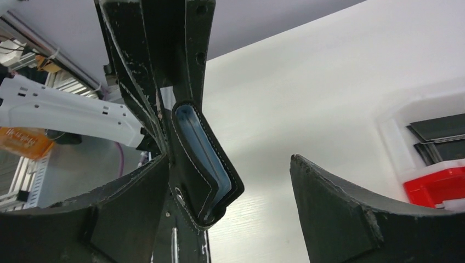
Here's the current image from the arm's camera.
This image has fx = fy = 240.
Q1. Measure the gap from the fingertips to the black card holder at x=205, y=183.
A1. 0.021 metres.

